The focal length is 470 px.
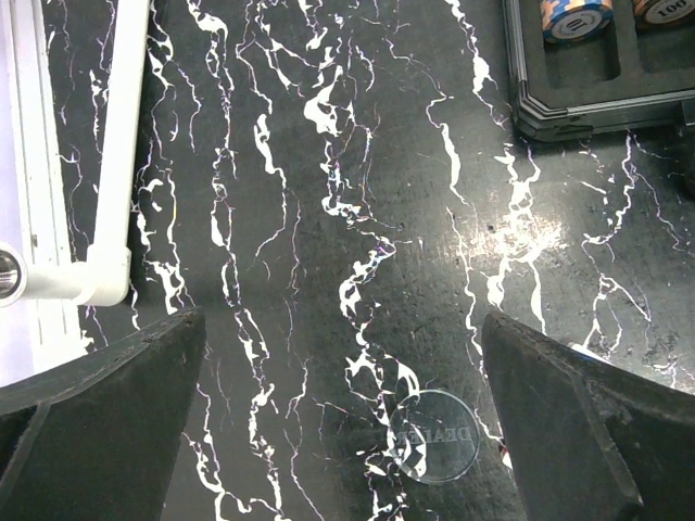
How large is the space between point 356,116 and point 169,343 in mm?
289

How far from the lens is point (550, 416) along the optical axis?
0.10 metres

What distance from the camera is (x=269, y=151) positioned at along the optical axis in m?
0.39

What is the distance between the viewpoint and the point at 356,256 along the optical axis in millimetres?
359

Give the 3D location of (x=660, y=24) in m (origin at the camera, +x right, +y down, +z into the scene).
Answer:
(0.194, -0.146, 0.288)

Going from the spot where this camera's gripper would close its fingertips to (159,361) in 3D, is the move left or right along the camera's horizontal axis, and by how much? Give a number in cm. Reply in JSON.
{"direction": "left", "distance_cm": 4.4}

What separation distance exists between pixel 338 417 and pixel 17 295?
0.22 m

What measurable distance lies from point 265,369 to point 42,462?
0.30 meters

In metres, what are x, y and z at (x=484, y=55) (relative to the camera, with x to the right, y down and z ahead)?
(0.103, -0.153, 0.351)

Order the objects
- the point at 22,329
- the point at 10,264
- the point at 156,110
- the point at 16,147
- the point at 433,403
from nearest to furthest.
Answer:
the point at 10,264 → the point at 433,403 → the point at 156,110 → the point at 22,329 → the point at 16,147

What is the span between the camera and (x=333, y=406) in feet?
1.15

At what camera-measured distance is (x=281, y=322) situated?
0.37 m

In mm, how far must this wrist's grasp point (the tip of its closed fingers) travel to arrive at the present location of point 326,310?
213

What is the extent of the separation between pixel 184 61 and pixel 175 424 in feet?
1.25

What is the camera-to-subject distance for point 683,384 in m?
0.29

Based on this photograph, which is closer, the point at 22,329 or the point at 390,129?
the point at 390,129

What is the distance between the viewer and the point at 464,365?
330mm

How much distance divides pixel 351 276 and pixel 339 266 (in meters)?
0.01

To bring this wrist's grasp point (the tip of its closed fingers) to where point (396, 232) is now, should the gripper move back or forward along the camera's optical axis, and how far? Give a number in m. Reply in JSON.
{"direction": "forward", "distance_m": 0.204}

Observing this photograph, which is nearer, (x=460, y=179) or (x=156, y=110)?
(x=460, y=179)

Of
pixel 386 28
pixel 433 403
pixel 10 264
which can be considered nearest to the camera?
pixel 10 264

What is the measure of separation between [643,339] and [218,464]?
1.056 feet

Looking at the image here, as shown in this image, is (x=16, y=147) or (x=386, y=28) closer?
(x=386, y=28)

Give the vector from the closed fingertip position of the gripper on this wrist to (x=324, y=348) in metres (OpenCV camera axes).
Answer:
(-0.016, 0.048, 0.208)

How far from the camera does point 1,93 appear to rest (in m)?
0.51

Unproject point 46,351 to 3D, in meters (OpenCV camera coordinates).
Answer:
(-0.288, 0.087, 0.444)

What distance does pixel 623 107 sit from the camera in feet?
0.90
